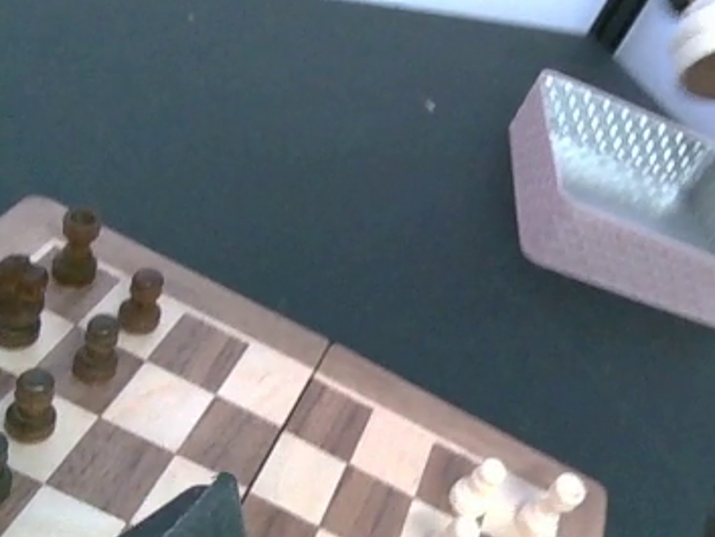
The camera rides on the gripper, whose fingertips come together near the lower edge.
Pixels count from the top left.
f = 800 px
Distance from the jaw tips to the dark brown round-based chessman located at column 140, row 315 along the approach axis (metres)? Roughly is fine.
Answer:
0.19
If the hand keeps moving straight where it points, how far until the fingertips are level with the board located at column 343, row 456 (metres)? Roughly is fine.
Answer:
0.18
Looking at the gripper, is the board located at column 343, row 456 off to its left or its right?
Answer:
left
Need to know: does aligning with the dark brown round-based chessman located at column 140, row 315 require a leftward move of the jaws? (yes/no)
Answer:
Yes.
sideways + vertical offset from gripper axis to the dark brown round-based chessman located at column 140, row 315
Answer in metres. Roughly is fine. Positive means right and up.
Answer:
-0.13, -0.08
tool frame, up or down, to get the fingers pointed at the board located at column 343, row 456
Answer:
down
